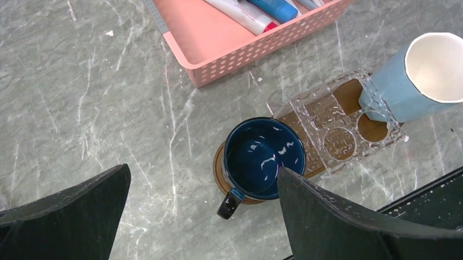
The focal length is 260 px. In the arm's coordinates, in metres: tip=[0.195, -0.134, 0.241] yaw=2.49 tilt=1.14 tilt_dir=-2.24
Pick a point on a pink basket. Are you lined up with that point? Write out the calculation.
Pink basket: at (214, 47)
Going straight down, the gripper lands at: (202, 193)
Gap right in the picture ≈ 0.015 m
Gap up in the picture ≈ 0.234 m
Picture right, in the arm's axes = (cos(yaw), sin(yaw)) = (cos(2.49), sin(2.49)) = (-0.795, 0.606)
Picture up, in the arm's axes = (-sin(yaw), cos(yaw)) = (-0.606, -0.795)
Move = gap right * picture right + gap up * picture up = 0.015 * (-0.795, 0.606) + 0.234 * (-0.606, -0.795) = (-0.154, -0.177) m
Target = tip + move = (0.195, -0.134) + (-0.154, -0.177) = (0.041, -0.311) m
Distance to move = sqrt((-0.154)^2 + (-0.177)^2) = 0.235 m
Lined up (within 0.02 m)? 0.235 >= 0.02, so no
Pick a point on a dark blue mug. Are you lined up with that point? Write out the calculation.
Dark blue mug: at (263, 147)
Going straight down, the gripper lands at: (202, 193)
Gap right in the picture ≈ 0.080 m
Gap up in the picture ≈ 0.058 m
Picture right, in the arm's axes = (cos(yaw), sin(yaw)) = (cos(2.49), sin(2.49)) = (-0.795, 0.606)
Picture up, in the arm's axes = (-sin(yaw), cos(yaw)) = (-0.606, -0.795)
Move = gap right * picture right + gap up * picture up = 0.080 * (-0.795, 0.606) + 0.058 * (-0.606, -0.795) = (-0.099, 0.002) m
Target = tip + move = (0.195, -0.134) + (-0.099, 0.002) = (0.096, -0.132) m
Distance to move = sqrt((-0.099)^2 + 0.002^2) = 0.099 m
Lined up (within 0.02 m)? 0.099 >= 0.02, so no
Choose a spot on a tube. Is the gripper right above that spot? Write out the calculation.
Tube: at (241, 11)
Going straight down, the gripper lands at: (202, 193)
Gap right in the picture ≈ 0.055 m
Gap up in the picture ≈ 0.284 m
Picture right, in the arm's axes = (cos(yaw), sin(yaw)) = (cos(2.49), sin(2.49)) = (-0.795, 0.606)
Picture up, in the arm's axes = (-sin(yaw), cos(yaw)) = (-0.606, -0.795)
Move = gap right * picture right + gap up * picture up = 0.055 * (-0.795, 0.606) + 0.284 * (-0.606, -0.795) = (-0.216, -0.192) m
Target = tip + move = (0.195, -0.134) + (-0.216, -0.192) = (-0.021, -0.326) m
Distance to move = sqrt((-0.216)^2 + (-0.192)^2) = 0.289 m
Lined up (within 0.02 m)? 0.289 >= 0.02, so no
